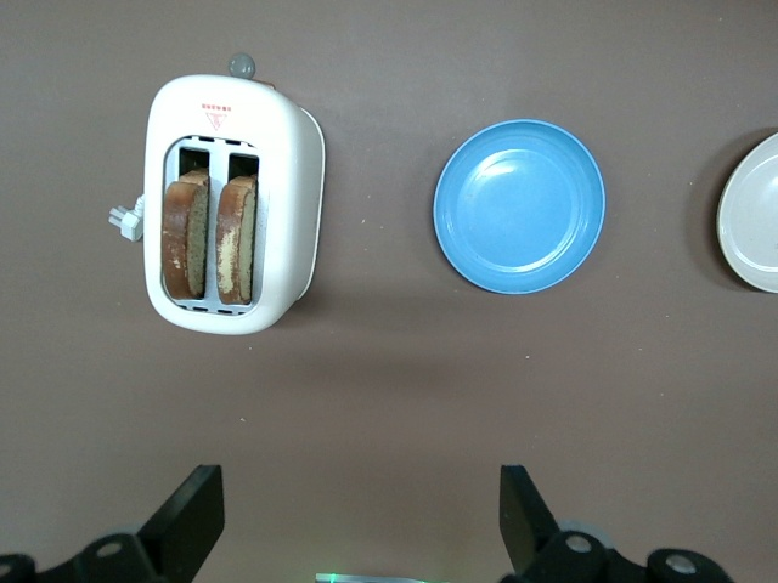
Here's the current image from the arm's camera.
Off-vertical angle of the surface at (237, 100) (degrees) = 83 degrees
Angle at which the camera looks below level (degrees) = 78 degrees
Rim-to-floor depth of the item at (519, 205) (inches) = 0.6 inches
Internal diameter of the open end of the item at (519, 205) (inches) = 7.3 inches
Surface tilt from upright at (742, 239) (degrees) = 87 degrees
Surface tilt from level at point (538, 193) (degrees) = 1 degree
